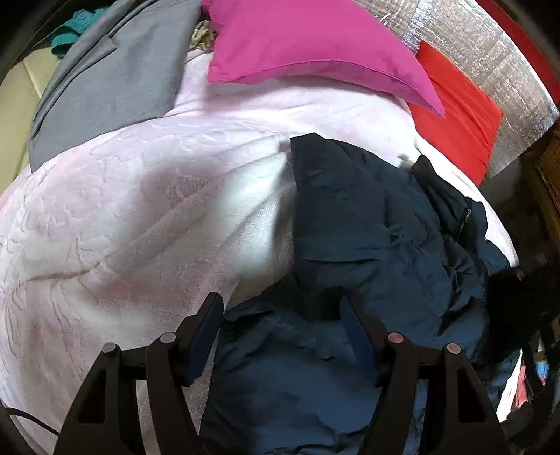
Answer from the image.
### Locate a pale pink bedspread with one point.
column 122, row 209

### Need depth of the dark navy garment located at column 368, row 238 from the camera. Give it in millimeters. Roughly is fine.
138 mm from the camera.

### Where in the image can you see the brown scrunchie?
I don't see the brown scrunchie anywhere in the frame.

### Tell me the distance between the camera and the point at column 396, row 76. Give it in millimeters. Roughly is fine.
Roughly 189 mm.

### Distance, the point at column 127, row 109 to the point at column 223, row 114? Give it in millimeters. Roughly is fine.
That's roughly 137 mm.

